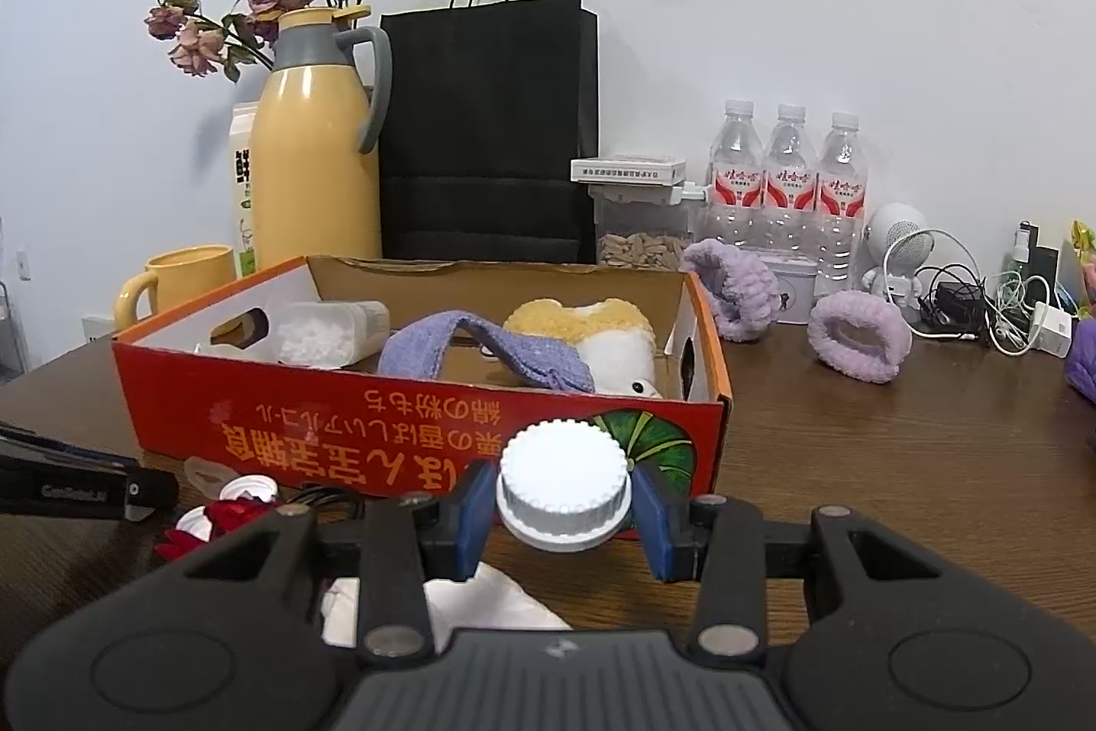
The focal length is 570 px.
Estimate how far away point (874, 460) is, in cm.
29.5
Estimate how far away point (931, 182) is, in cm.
57.7
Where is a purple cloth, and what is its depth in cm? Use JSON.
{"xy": [743, 289], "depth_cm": 45.7}
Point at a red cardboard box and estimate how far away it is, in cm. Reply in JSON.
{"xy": [353, 428], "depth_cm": 23.2}
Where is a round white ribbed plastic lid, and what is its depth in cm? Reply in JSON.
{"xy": [564, 483], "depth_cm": 13.7}
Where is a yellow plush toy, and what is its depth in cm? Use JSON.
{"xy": [611, 334], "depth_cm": 33.3}
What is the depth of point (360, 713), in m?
0.04
